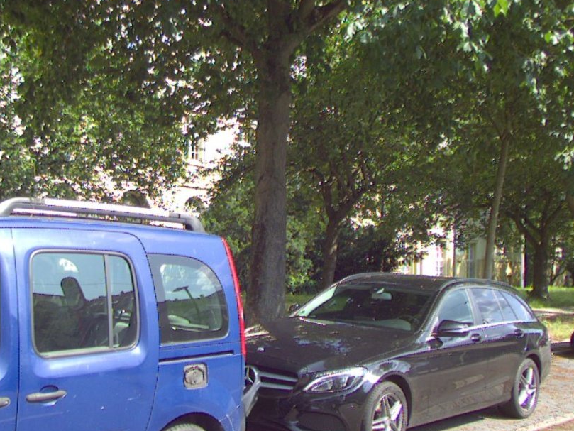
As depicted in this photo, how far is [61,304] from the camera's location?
16.7 ft

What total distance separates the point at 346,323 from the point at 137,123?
31.4ft

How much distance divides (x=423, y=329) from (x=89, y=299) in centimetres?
309

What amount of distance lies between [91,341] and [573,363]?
10.4m

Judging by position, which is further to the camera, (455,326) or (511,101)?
(511,101)

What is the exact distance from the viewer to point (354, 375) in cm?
588

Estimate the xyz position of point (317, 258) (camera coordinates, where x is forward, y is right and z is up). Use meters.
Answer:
(33.80, 1.30, -1.92)

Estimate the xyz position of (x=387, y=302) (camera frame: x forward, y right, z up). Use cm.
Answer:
(832, 109, -94)

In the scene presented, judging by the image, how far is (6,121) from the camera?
20101mm

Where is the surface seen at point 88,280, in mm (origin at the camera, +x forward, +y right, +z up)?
(5299, -1531, -479)

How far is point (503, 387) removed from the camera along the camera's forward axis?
28.7 ft

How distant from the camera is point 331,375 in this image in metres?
5.93

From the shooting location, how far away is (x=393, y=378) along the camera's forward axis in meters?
6.52

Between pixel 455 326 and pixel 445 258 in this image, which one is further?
pixel 445 258

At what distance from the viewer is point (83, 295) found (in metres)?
5.34

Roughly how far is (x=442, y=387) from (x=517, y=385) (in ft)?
5.82

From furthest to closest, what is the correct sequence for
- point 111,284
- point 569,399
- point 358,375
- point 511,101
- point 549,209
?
point 549,209, point 511,101, point 569,399, point 358,375, point 111,284

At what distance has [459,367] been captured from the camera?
684cm

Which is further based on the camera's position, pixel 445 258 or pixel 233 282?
pixel 445 258

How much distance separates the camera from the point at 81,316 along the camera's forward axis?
171 inches

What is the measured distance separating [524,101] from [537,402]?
9467 millimetres

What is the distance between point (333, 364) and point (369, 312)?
262cm

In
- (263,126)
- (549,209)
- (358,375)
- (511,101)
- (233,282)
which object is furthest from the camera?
(549,209)
